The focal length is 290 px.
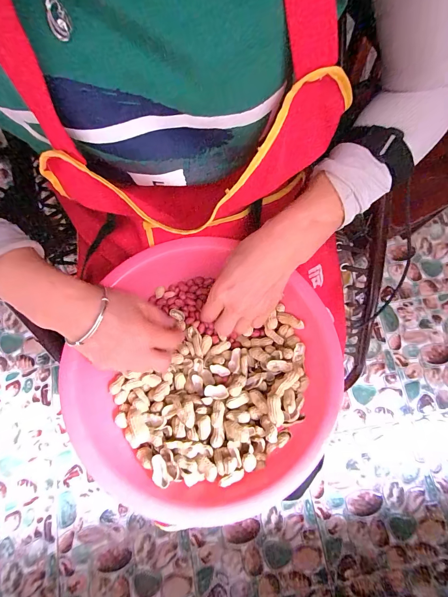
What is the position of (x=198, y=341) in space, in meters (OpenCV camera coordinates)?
(-0.031, 0.052, 0.348)

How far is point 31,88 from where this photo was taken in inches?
6.13

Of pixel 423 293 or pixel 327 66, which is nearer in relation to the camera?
pixel 327 66

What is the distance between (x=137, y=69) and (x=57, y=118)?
0.176 feet

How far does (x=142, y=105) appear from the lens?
17.4cm

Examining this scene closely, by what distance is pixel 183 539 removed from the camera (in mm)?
671

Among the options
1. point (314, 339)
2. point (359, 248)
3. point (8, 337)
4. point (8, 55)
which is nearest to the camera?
point (8, 55)

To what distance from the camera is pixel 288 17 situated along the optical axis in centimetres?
14.6

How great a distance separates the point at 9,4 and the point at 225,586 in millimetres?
935

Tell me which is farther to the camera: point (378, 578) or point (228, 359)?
point (378, 578)

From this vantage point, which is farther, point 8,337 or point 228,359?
point 8,337

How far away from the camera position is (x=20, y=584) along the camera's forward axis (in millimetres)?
637

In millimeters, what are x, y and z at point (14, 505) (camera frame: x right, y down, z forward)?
(-496, 489, 679)

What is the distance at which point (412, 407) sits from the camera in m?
0.748

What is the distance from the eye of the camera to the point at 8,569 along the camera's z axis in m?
0.642

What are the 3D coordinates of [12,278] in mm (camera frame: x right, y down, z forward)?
(-175, -16, 238)

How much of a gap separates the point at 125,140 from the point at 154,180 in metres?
0.033

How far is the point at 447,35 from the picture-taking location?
0.200 meters

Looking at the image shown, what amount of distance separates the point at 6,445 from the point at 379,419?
3.095 ft

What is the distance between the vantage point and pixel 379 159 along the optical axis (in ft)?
0.807

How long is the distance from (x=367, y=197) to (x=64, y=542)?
90.7cm

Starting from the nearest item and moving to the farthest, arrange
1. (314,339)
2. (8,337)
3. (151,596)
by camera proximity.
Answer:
(314,339)
(151,596)
(8,337)
